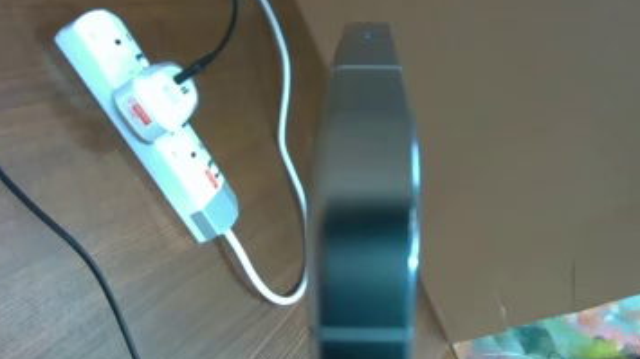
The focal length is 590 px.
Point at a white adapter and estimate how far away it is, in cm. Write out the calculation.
Pixel: (119, 76)
Edge pixels: (88, 12), (235, 218)
Apparent span = √((235 - 88)² + (218 - 12)²) = 253 px
Real span ≈ 20.4 cm
Depth = focal length · real span / apparent span = 590 · 20.4 / 253 = 47.6 cm
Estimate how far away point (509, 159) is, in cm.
83.1
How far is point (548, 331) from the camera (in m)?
2.347
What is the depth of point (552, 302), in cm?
91.3
